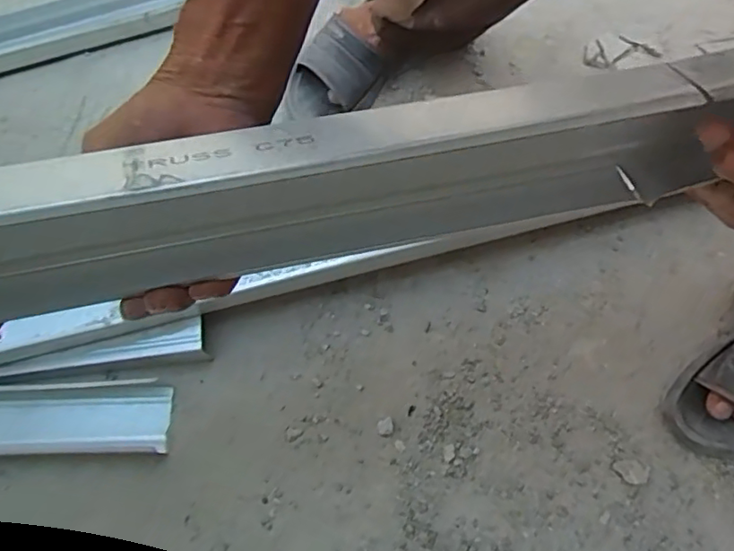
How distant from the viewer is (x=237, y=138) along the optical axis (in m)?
0.283

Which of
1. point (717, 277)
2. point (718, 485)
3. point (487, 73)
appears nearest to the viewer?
point (718, 485)

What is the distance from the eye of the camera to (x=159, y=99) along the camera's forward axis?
300mm

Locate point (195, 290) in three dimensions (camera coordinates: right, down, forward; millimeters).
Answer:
(-92, 8, 320)

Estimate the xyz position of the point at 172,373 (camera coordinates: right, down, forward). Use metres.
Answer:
(-0.226, 0.114, 0.694)

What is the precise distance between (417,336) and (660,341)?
0.283 metres

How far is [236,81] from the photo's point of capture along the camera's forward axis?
29.6 cm

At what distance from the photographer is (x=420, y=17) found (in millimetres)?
697

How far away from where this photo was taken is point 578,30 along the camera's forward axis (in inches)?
33.06

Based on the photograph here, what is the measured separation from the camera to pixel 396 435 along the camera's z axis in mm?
671

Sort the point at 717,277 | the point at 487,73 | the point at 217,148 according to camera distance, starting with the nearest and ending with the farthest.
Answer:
the point at 217,148
the point at 717,277
the point at 487,73

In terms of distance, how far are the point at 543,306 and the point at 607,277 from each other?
8.7 cm

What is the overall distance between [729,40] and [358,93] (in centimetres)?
53.3

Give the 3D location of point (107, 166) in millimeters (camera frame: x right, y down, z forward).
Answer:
(-117, -49, 270)

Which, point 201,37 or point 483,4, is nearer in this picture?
point 201,37

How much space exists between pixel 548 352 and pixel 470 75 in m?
0.395

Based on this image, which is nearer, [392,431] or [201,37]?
[201,37]

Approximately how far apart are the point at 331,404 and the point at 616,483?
1.063 feet

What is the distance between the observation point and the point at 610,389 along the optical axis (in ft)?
2.210

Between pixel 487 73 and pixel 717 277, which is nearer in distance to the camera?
pixel 717 277

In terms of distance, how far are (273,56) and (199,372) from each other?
0.480 meters

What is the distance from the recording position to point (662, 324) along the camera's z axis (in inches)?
27.24

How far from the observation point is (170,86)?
30.2 centimetres
